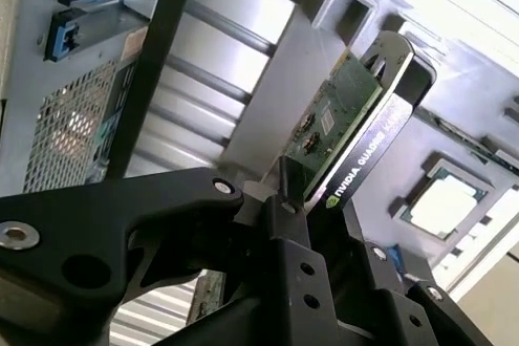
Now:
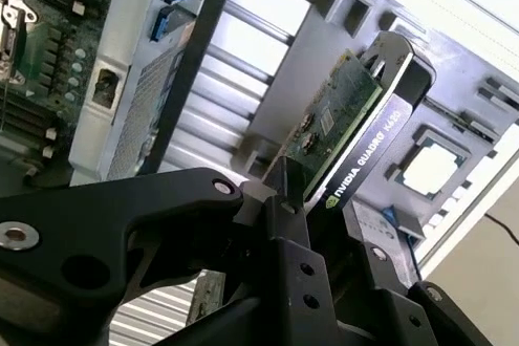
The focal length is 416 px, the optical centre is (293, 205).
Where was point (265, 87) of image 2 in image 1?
[242, 106]
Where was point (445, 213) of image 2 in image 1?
[459, 252]
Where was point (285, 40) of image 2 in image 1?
[265, 49]
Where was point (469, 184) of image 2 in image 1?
[489, 219]
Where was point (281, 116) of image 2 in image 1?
[261, 142]
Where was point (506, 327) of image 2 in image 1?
[512, 341]
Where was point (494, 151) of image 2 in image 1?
out of view
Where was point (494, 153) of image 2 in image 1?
out of view
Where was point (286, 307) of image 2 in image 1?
on the gripper
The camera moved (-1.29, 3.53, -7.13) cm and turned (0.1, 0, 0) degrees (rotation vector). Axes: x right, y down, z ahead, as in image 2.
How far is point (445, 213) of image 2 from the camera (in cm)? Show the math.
Match in image 1: (459, 252)
Lens distortion: small
Without the rotation = (459, 252) rotated by (-0.1, 0, 0) degrees = (459, 253)
Shift in y = 253 - 213 = 40 px
Pixels from centre = 253 - 205 = 48 px
Depth = (focal length * move down - pixels from centre * move ahead) / shift = (416 * 3.53 - 48 * (-7.13)) / 40 = (1468.48 - (-342.24)) / 40 = 1810.72 / 40 = 45.3 cm
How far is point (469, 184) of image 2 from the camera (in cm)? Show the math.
Match in image 1: (489, 219)
Lens distortion: small
Without the rotation = (489, 219) rotated by (-0.1, 0, 0) degrees = (489, 220)
Shift in y = 220 - 184 = 36 px
Pixels from centre = 220 - 205 = 15 px
Depth = (focal length * move down - pixels from centre * move ahead) / shift = (416 * 3.53 - 15 * (-7.13)) / 36 = (1468.48 - (-106.95)) / 36 = 1575.43 / 36 = 43.8 cm
